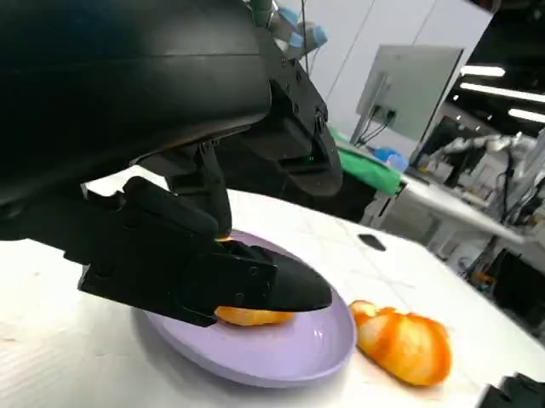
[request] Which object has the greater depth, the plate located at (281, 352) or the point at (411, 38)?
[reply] point at (411, 38)
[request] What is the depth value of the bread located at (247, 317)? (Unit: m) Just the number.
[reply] 0.27
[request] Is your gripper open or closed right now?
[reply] Partly open
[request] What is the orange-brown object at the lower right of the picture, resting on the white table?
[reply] A bread roll
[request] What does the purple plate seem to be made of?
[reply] Plastic
